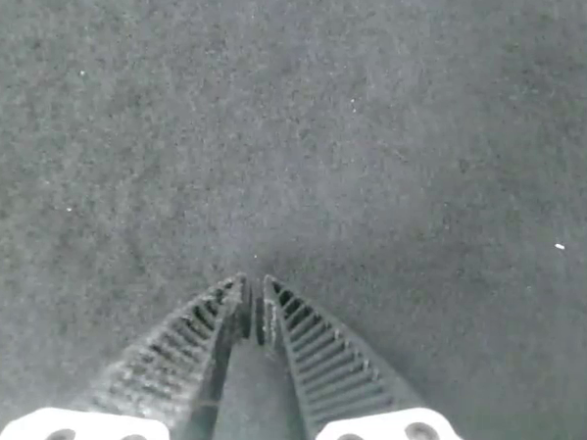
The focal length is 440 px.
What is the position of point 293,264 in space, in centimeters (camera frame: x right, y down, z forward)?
(0.0, 1.4, 14.1)

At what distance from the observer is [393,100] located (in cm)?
15.4

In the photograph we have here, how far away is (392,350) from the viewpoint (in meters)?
0.140

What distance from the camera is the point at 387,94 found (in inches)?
6.07

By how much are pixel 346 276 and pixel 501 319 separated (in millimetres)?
52

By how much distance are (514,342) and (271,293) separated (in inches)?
3.22

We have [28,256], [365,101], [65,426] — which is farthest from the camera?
[365,101]

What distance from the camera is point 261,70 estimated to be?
0.496ft

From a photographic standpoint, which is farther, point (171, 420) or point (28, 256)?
point (28, 256)

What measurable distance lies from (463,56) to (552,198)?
0.058m

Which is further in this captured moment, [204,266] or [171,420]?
[204,266]

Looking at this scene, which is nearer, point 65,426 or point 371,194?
point 65,426

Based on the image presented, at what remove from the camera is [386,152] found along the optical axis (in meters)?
0.151

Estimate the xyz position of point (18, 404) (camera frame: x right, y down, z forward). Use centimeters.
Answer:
(-7.8, 5.2, 12.4)

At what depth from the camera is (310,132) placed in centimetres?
15.0

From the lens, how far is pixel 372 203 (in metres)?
0.148

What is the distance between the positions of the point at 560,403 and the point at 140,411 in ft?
0.426

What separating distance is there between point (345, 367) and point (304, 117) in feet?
0.285

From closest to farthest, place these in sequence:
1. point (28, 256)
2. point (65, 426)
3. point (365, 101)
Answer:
1. point (65, 426)
2. point (28, 256)
3. point (365, 101)

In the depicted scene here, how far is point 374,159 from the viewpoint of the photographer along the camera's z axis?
15.0 cm

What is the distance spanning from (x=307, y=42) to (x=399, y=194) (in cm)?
6.1

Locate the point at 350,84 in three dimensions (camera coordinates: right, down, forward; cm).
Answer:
(1.9, -4.6, 15.4)

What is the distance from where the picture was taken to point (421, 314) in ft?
0.468
